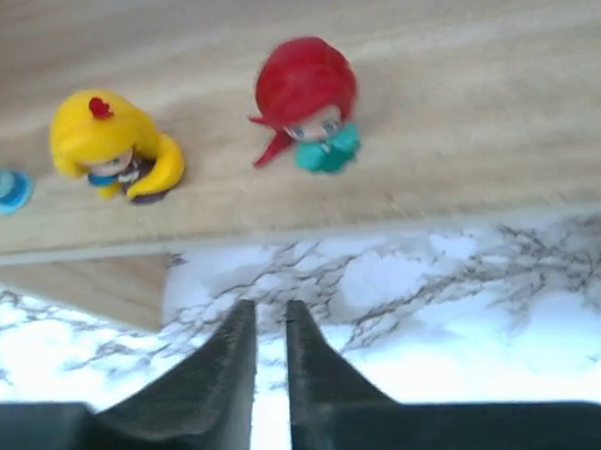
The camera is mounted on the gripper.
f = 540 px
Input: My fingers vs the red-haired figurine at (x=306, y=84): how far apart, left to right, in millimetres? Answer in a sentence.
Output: Laterally, the red-haired figurine at (x=306, y=84) lies away from the gripper tips by 11 millimetres to the right.
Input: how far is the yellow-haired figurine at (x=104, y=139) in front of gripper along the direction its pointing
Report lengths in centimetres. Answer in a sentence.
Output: The forward distance from the fingertips along the gripper's pointing direction to the yellow-haired figurine at (x=104, y=139) is 7.3 centimetres.
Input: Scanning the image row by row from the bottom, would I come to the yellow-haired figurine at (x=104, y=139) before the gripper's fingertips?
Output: No.
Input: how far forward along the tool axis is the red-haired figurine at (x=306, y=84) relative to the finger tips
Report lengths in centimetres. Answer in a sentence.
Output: Projected onto the approach axis, the distance from the fingertips to the red-haired figurine at (x=306, y=84) comes to 6.8 centimetres.
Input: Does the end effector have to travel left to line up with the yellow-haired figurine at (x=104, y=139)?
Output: Yes
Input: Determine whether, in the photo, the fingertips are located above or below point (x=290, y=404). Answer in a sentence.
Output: In the photo, the fingertips are above point (x=290, y=404).
